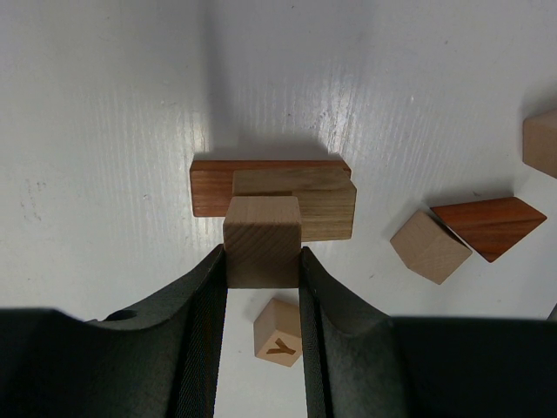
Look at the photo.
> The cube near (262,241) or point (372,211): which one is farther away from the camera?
Point (372,211), I'd say.
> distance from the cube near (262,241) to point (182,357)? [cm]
roughly 6.8 centimeters
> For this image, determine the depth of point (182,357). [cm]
It's roughly 7.3 centimeters from the lens.
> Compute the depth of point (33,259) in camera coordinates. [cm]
It's 21.5 centimeters away.
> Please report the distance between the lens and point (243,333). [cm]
It's about 26.3 centimeters away.
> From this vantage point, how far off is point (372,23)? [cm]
Roughly 16.8 centimeters from the viewpoint.
